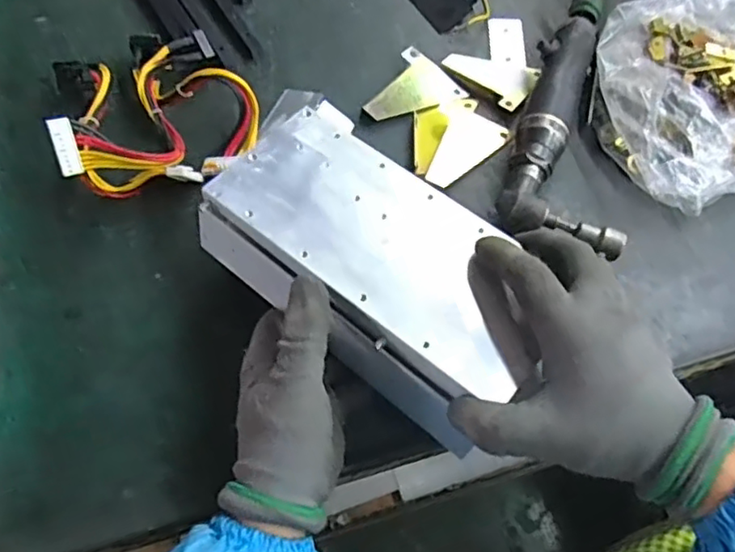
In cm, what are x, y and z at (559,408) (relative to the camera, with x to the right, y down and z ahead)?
(9.6, 6.6, 30.2)

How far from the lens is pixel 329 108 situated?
0.513 meters

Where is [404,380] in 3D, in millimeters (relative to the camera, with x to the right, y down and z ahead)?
(22, 62, 364)

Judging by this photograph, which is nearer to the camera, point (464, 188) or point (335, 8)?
point (464, 188)

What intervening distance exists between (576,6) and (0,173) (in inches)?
20.15

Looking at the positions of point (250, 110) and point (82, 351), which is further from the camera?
point (250, 110)

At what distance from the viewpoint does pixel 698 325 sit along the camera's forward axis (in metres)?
0.434

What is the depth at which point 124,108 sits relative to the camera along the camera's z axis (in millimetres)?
542

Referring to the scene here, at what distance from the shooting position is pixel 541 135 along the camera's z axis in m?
0.472

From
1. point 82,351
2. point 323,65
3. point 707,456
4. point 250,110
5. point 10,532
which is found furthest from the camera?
point 323,65

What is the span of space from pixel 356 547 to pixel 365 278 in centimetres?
85.8

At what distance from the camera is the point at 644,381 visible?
30.5 centimetres

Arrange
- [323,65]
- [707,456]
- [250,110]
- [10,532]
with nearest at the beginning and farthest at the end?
1. [707,456]
2. [10,532]
3. [250,110]
4. [323,65]

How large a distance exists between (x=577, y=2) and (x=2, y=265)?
52.6 centimetres

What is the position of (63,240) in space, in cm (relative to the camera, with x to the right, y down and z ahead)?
(-23.4, -2.7, 47.6)

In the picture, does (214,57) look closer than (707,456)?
No

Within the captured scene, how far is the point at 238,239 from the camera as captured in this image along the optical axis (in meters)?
0.392

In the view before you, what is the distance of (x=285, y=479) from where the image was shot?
32.9cm

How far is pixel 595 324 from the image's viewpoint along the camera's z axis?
1.024 feet

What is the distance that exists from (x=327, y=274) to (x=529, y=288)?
0.117 m

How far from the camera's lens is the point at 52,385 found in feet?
1.384

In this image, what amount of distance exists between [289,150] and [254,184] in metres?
0.035

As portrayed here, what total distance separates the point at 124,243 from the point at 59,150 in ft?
0.261
